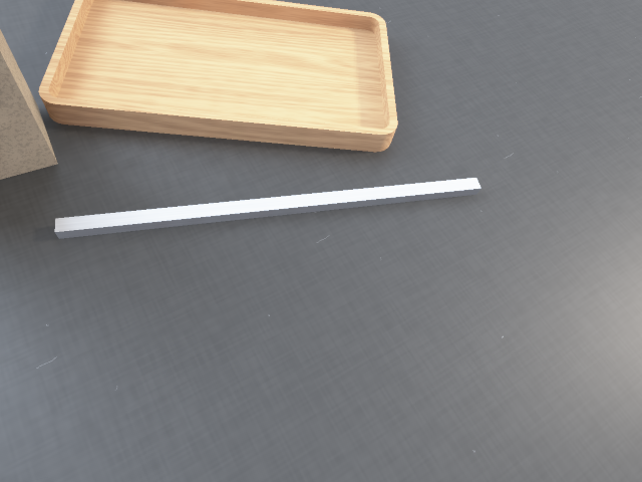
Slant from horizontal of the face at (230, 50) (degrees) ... 0
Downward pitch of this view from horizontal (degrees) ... 59
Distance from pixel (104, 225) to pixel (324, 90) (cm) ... 17.8
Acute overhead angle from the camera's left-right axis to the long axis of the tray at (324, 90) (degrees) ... 0
